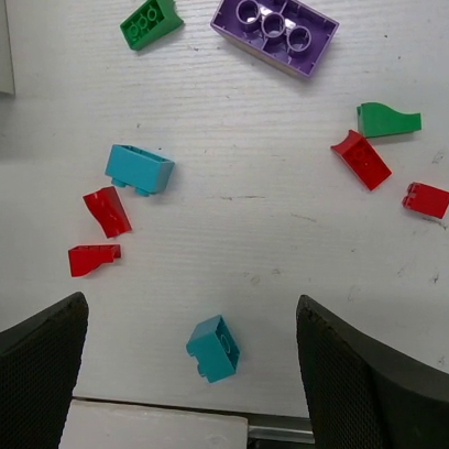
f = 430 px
Operator: So is the purple lego located at (263,20) left of the fingers, or right of them?
1: right
2: left
Robot: 1: right
Operator: So is the green lego located at (155,19) left of the fingers, or right of them?
1: left
2: right
Robot: 1: left
Operator: how much further does the gripper need to advance to be level with the purple lego located at (263,20)
1: 269 mm
2: 427 mm
3: 677 mm
4: 170 mm
Robot: 4: 170 mm
